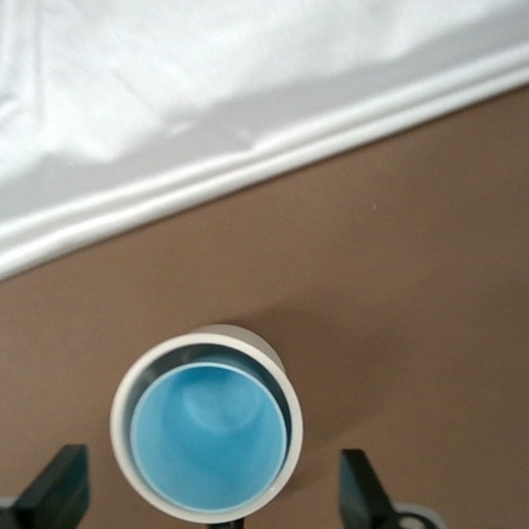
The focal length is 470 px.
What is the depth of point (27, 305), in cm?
31.6
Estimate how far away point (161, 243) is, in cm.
30.8
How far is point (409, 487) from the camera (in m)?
0.306
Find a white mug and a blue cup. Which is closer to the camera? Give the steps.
White mug: at (120, 425), depth ≈ 22.9 cm
Blue cup: at (208, 439), depth ≈ 28.0 cm
Comparison: 22.9 < 28.0
Closer to the camera: white mug
